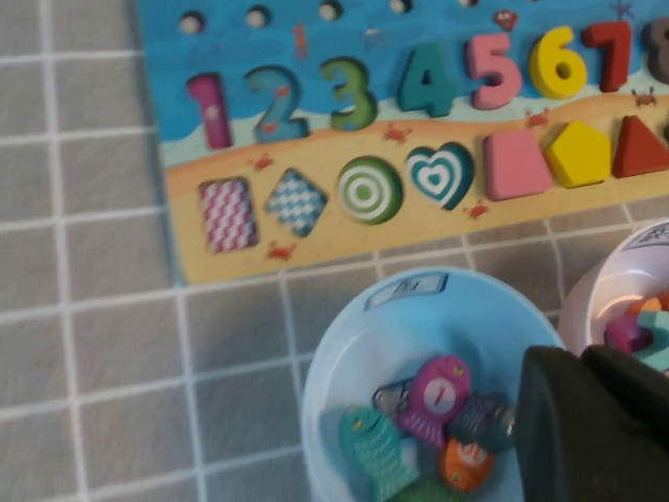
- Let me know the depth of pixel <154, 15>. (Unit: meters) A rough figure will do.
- Looks like 0.33 meters.
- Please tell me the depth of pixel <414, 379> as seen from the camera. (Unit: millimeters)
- Roughly 309 millimeters.
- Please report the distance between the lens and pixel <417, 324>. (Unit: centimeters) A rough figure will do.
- Its depth is about 32 centimeters.
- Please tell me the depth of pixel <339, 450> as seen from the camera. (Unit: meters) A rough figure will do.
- 0.30 meters or so.
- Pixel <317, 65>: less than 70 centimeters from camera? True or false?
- true
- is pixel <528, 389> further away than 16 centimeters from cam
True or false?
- false
